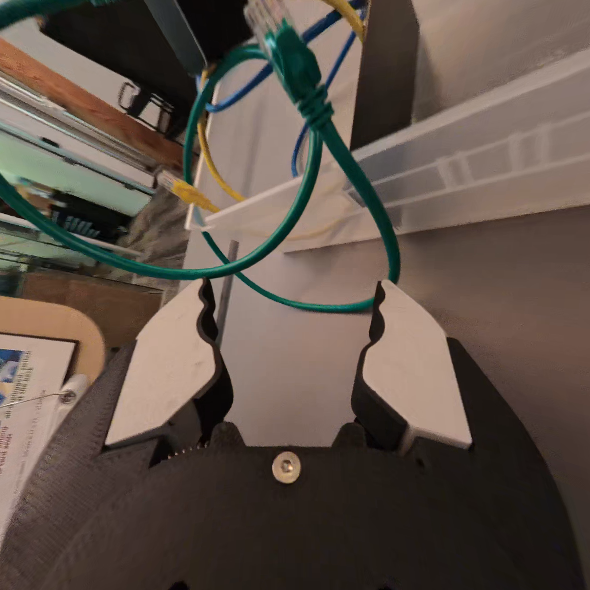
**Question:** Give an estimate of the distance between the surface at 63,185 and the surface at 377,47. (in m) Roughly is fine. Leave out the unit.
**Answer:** 4.90

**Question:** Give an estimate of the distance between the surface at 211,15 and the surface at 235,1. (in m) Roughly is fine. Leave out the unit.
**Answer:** 0.02

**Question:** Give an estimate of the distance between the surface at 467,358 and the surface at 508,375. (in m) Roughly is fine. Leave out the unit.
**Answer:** 0.08

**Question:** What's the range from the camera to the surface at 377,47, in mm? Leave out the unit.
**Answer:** 152

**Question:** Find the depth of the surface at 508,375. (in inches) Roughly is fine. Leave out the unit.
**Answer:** 5

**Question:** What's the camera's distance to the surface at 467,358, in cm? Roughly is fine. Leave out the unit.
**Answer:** 8

